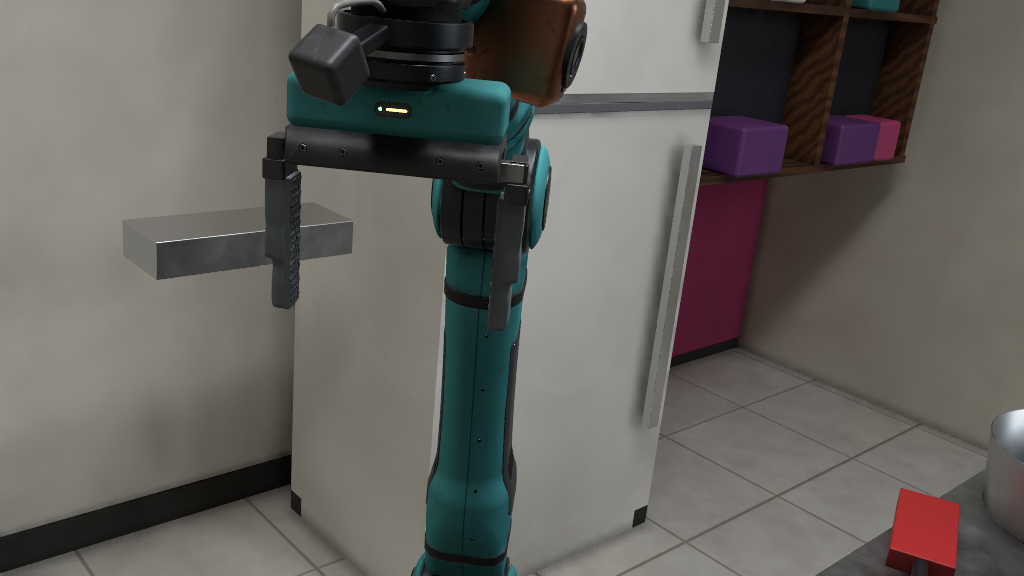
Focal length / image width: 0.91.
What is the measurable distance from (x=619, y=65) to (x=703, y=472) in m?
1.490

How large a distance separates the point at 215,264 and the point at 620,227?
0.952 metres

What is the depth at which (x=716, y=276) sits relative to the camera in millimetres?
3825

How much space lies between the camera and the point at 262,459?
2628mm

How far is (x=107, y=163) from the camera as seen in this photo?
2.106 m

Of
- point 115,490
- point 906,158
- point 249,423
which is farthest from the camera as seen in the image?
point 906,158

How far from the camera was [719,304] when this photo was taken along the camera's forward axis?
3902 millimetres

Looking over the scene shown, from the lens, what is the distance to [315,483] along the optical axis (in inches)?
96.77

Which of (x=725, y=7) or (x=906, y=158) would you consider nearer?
(x=725, y=7)

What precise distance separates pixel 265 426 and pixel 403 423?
26.54 inches

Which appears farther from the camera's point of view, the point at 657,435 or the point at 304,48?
the point at 657,435

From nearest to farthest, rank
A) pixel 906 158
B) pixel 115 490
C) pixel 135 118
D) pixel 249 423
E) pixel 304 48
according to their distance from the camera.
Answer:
pixel 304 48 → pixel 135 118 → pixel 115 490 → pixel 249 423 → pixel 906 158

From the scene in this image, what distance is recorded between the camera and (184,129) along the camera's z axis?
219.9cm

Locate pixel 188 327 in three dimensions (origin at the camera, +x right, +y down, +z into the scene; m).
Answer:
(-0.811, 0.099, 2.357)

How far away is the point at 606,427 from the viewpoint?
2.429 meters

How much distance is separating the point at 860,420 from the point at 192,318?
7.947 feet

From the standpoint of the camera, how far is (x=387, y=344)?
2.100 metres

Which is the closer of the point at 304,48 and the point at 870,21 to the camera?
the point at 304,48

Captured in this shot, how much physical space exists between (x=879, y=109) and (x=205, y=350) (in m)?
2.390

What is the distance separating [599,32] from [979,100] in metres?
1.871

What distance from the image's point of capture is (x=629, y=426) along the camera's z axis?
249.6 cm

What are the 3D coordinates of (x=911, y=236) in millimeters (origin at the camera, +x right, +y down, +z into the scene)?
(1464, -189, 3445)

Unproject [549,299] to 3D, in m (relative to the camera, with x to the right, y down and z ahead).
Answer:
(0.085, 0.026, 2.135)
